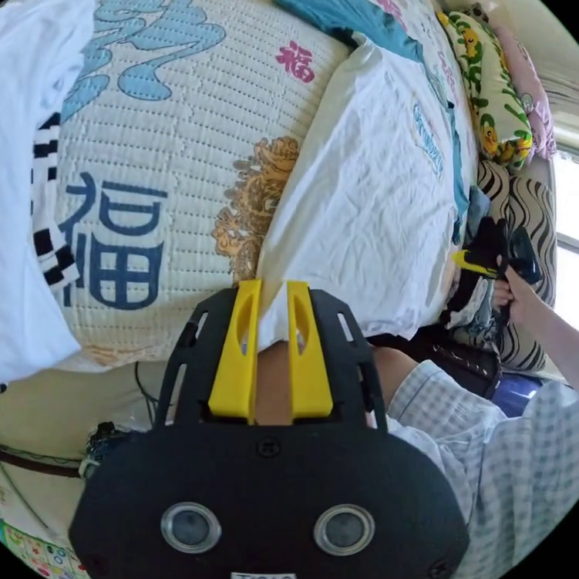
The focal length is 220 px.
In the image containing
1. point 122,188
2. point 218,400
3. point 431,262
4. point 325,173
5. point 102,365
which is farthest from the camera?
point 431,262

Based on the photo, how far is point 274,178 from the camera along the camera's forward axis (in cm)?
18.1

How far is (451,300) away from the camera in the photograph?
79.1 cm

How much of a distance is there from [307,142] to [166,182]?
0.133 meters

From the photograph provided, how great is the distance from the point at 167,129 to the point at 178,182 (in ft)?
0.138

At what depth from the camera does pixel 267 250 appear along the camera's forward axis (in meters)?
0.184

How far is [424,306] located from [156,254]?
640 mm

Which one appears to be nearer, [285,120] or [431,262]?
[285,120]

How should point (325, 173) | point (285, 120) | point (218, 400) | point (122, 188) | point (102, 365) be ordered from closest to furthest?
point (218, 400) → point (122, 188) → point (102, 365) → point (285, 120) → point (325, 173)

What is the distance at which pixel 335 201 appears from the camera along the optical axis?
0.711 feet

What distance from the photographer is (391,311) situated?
401mm

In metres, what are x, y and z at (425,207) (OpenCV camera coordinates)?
(0.293, -0.169, 0.387)

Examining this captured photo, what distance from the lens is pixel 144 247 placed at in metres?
0.126

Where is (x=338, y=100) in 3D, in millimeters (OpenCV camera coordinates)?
(57, -203, 176)

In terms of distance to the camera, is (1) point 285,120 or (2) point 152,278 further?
(1) point 285,120

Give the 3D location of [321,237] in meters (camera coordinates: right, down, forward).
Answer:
(0.034, -0.055, 0.221)

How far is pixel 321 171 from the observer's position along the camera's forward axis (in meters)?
0.193

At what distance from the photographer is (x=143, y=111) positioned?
0.097m

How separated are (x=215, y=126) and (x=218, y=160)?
0.097 feet

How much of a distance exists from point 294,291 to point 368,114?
0.275 meters

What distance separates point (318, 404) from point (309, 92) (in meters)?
0.260

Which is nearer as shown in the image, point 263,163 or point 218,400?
point 218,400

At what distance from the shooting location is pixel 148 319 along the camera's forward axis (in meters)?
0.136
